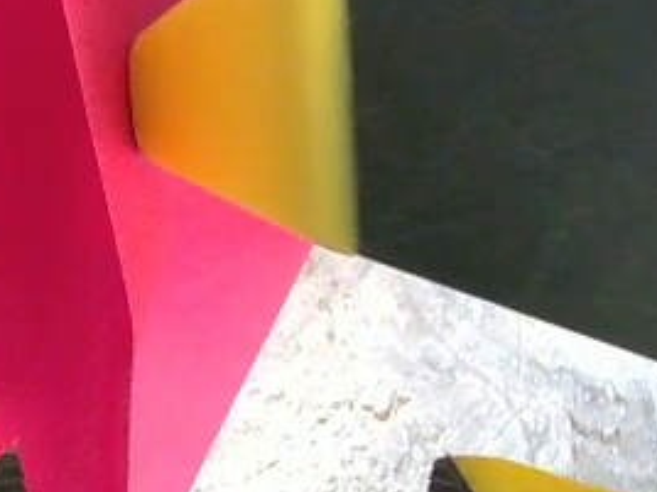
**From the camera's viewpoint, is point (x=533, y=446) closer in than point (x=498, y=258)? (yes/no)**
no

**Point (x=329, y=312) — depth? Round it.**
8 inches

**What depth does the camera see point (x=317, y=228) at? Round it.**
4 inches

**For this image, determine the depth of point (x=579, y=383). Round it.**
11 inches

**Find the depth of point (x=344, y=42). Round it.**
4 inches

**Point (x=619, y=148) closer than 7 inches to the lens? (yes/no)**
yes

